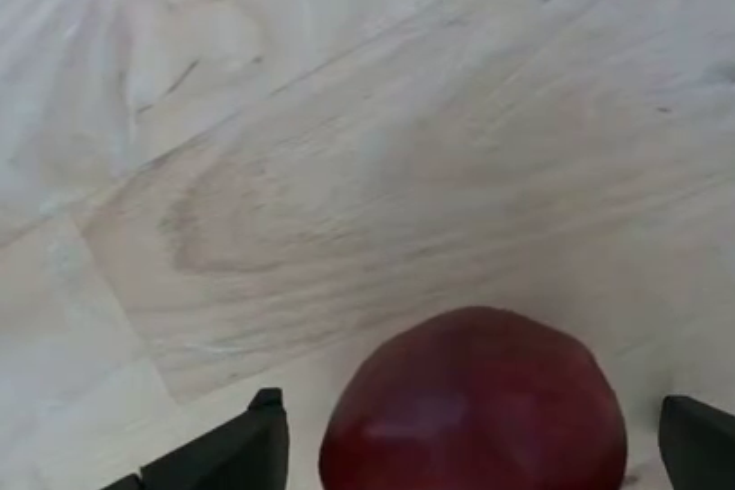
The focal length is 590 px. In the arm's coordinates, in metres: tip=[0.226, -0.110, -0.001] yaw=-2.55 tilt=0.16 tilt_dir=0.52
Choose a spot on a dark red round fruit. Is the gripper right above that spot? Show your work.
Dark red round fruit: at (472, 462)
Where the gripper would land: (472, 417)
Offset right in the picture ≈ 0.002 m
Offset up in the picture ≈ 0.012 m, ignoring height (the point only appears below the landing spot because of the viewpoint)
Picture right, in the arm's axes = (cos(yaw), sin(yaw)) = (cos(-2.55), sin(-2.55)) = (-0.830, -0.558)
Picture up, in the arm's axes = (-sin(yaw), cos(yaw)) = (0.558, -0.830)
Move = offset right × picture right + offset up × picture up = 0.002 × (-0.830, -0.558) + 0.012 × (0.558, -0.830) = (0.005, -0.011) m
New position = tip + move = (0.226, -0.110) + (0.005, -0.011) = (0.231, -0.121) m
Distance to move = √(0.005² + (-0.011)²) = 0.012 m
Lined up (within 0.02 m)? 0.012 < 0.02, so yes
